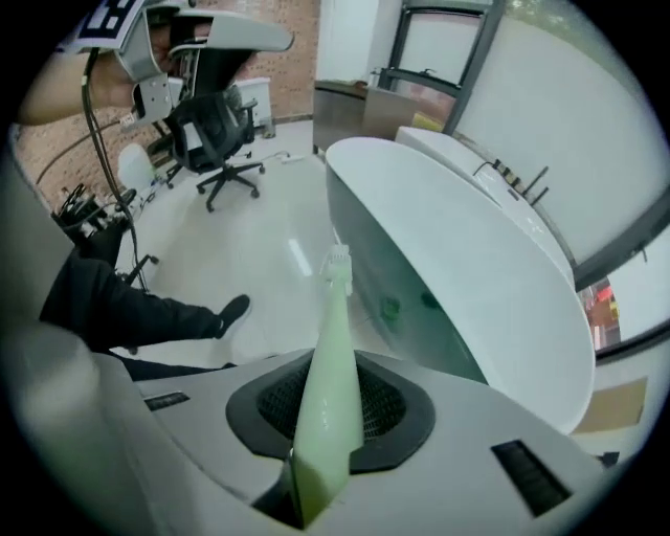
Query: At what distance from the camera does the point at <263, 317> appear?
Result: It's about 0.881 m away.
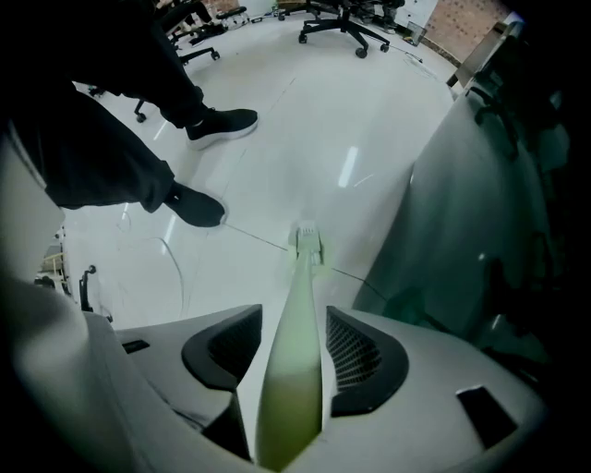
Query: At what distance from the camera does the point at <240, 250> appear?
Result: It's about 0.535 m away.
